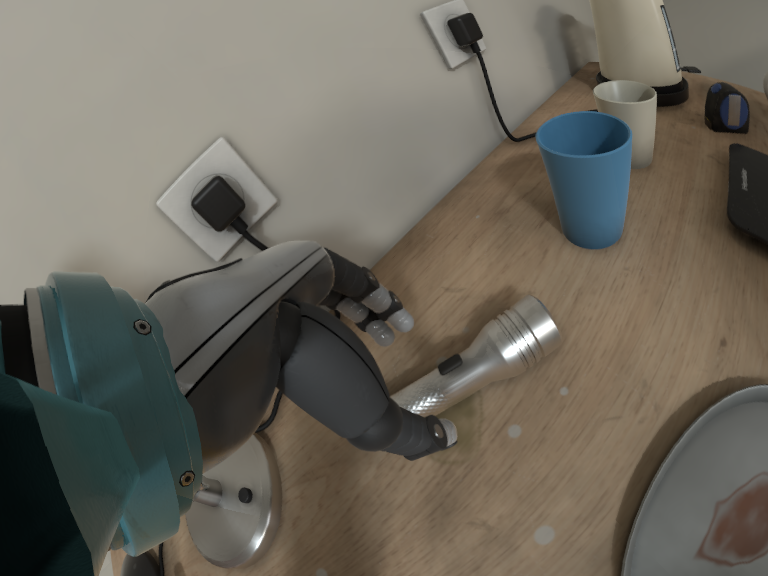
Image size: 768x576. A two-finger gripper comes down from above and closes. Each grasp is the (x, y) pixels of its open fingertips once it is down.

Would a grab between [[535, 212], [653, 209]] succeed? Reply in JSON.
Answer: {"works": false, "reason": "misses"}

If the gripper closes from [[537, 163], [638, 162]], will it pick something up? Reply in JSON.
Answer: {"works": true}

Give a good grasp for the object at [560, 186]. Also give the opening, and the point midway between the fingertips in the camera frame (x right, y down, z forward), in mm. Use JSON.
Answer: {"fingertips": [[537, 166], [638, 163]], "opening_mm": 90, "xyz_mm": [165, -101, 196]}

